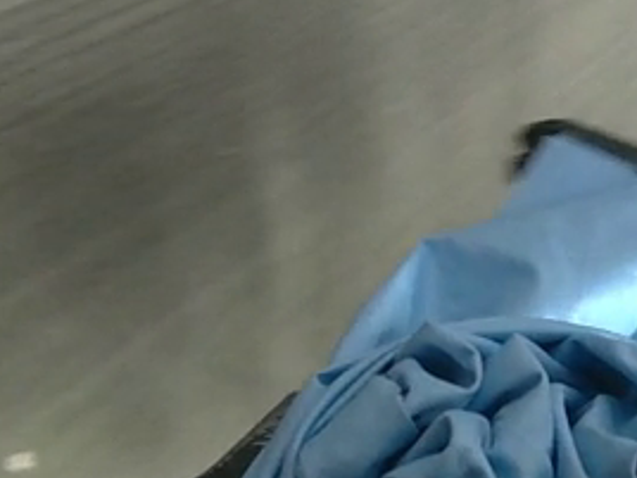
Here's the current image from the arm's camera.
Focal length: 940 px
Tell me whether the spot at (436, 357) is closer to the camera than the spot at (196, 422). Yes
Now determine: the spot at (319, 450) or the spot at (390, 224), which is farther from the camera? The spot at (390, 224)
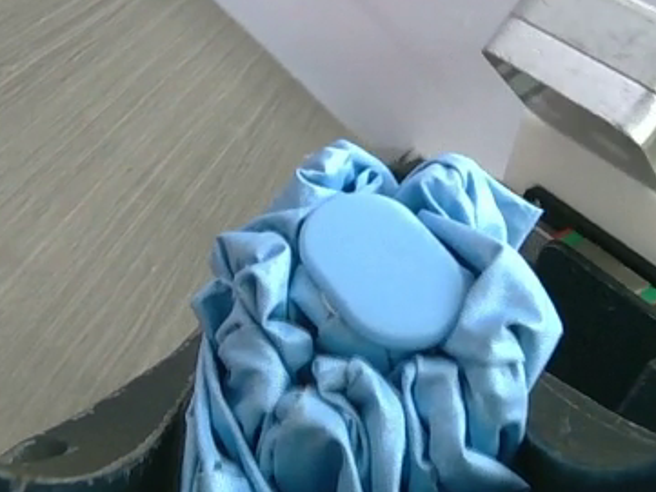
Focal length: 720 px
Tell me whether the spot at (238, 40) is closer to the camera than the spot at (131, 422). No
Now determine: the spot at (406, 244) or the spot at (11, 376), which is farther from the camera? The spot at (11, 376)
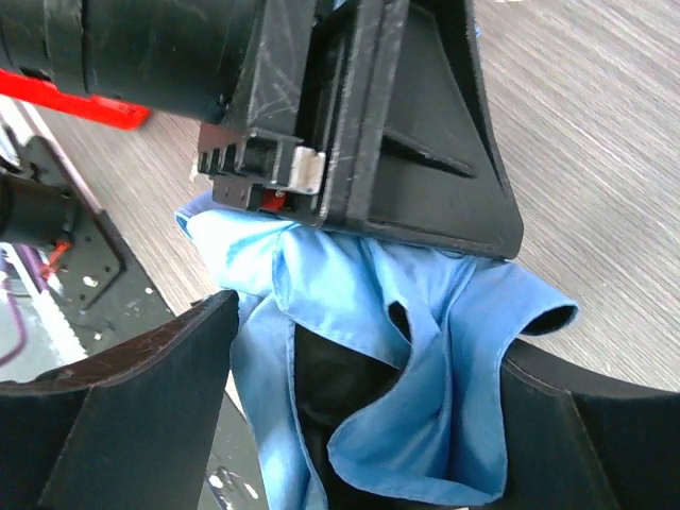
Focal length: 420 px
Tell me whether the spot at (287, 101) is closer to the camera than the spot at (160, 317). Yes
Now determine: the spot at (511, 88) or the spot at (326, 259), which is farther from the camera? The spot at (511, 88)
